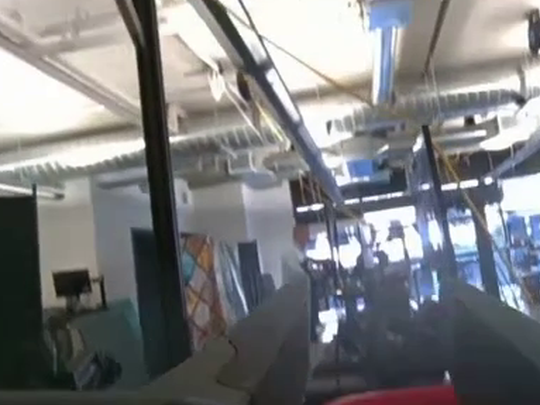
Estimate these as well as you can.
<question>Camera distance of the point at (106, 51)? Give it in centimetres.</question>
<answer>402.1 cm</answer>
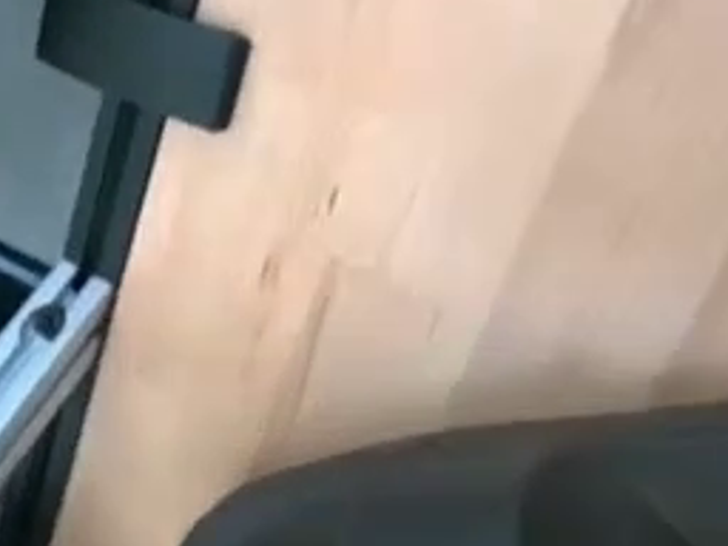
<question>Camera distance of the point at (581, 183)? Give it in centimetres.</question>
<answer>22.6 cm</answer>
